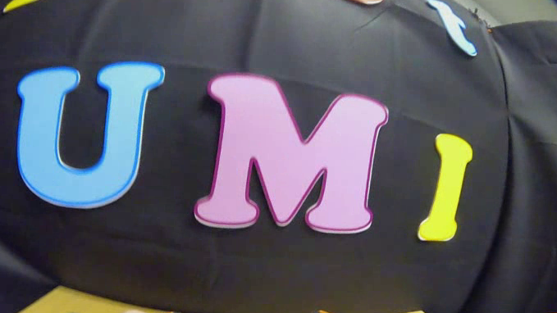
The spot at pixel (174, 88) lies at roughly 43.4 cm from the camera.
Looking through the camera, the spot at pixel (117, 270) is about 44.8 cm away.
From the viewpoint of this photo, the spot at pixel (250, 181) is 46.9 cm away.
